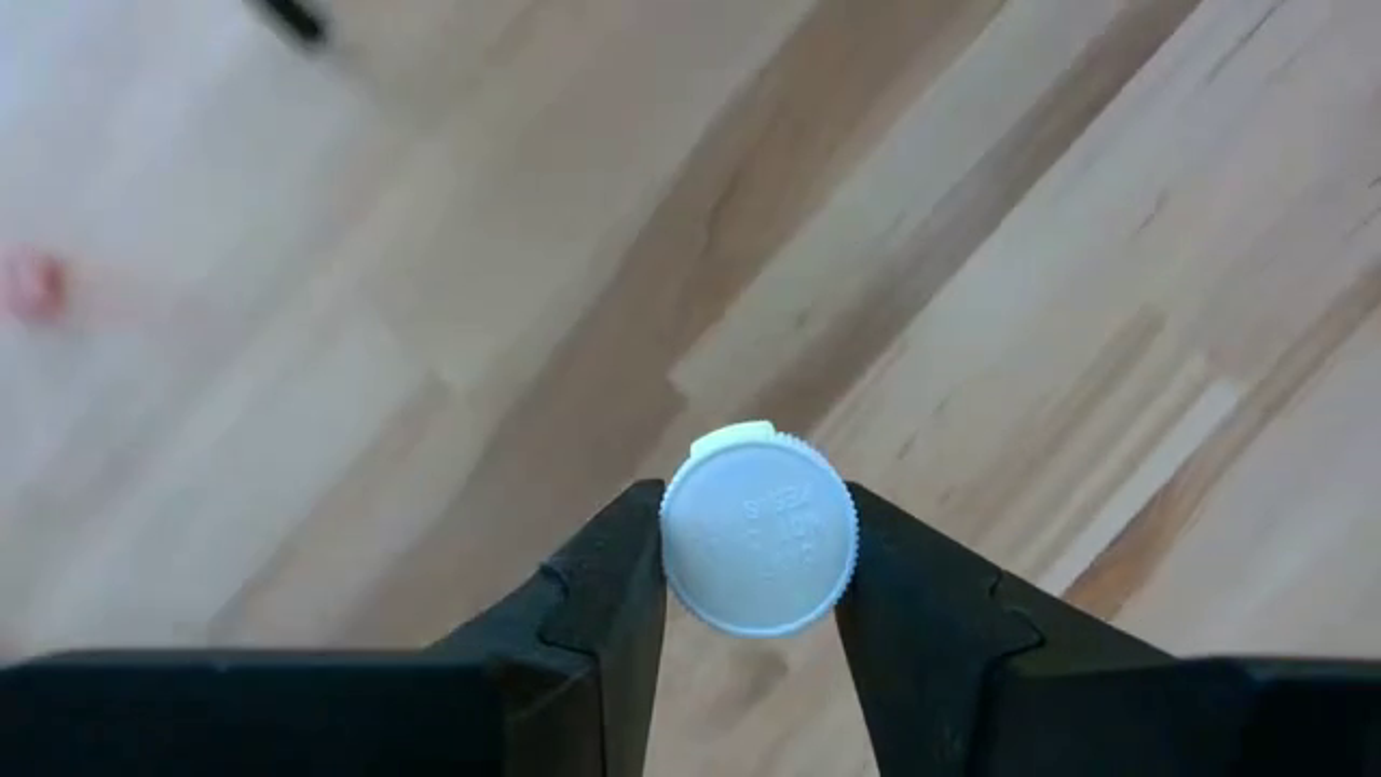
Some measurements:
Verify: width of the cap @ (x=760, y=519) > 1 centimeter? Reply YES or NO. YES
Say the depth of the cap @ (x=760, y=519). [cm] 8.7 centimeters
